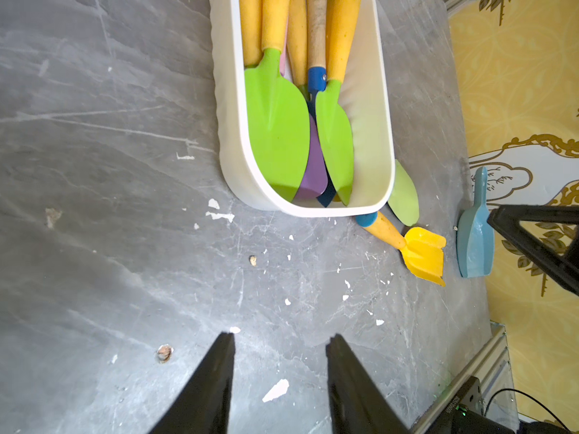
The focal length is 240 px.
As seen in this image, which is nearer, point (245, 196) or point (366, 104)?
point (245, 196)

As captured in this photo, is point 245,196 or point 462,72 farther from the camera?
point 462,72

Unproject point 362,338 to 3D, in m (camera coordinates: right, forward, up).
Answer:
(0.083, 0.286, -0.130)

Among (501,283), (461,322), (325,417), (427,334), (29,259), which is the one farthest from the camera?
(501,283)

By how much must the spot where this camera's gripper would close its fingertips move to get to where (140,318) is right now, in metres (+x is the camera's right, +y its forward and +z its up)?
(-0.091, 0.056, -0.013)

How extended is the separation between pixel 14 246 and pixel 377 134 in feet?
0.92

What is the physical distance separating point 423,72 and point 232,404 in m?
0.56

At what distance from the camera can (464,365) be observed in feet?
1.49

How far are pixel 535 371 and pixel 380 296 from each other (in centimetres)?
53.4

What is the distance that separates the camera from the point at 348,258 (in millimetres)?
283

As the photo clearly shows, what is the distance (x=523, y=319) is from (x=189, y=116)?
764 millimetres

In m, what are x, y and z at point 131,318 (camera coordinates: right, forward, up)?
(-0.101, 0.149, -0.060)

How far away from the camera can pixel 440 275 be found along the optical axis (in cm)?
37.5

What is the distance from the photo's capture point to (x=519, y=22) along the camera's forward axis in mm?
540

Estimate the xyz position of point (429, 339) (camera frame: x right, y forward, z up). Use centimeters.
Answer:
(20.9, 38.2, -17.2)

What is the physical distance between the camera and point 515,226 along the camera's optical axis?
0.20m

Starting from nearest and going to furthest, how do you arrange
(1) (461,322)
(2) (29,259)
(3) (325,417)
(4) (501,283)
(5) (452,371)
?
(2) (29,259) → (3) (325,417) → (5) (452,371) → (1) (461,322) → (4) (501,283)

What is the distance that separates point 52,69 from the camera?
13.3 cm

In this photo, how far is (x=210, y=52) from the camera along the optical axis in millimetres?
197

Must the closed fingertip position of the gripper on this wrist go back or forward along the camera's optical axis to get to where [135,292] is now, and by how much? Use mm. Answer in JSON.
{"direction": "forward", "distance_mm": 55}

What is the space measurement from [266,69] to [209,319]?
0.602ft

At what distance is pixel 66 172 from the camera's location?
134mm

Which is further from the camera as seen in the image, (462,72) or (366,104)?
(462,72)

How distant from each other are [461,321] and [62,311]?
55.9cm

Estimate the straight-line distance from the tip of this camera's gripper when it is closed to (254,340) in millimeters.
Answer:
118

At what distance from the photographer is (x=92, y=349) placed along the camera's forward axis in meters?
0.14

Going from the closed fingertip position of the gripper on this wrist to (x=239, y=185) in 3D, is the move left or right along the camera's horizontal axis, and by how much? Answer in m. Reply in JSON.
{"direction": "left", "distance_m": 0.029}
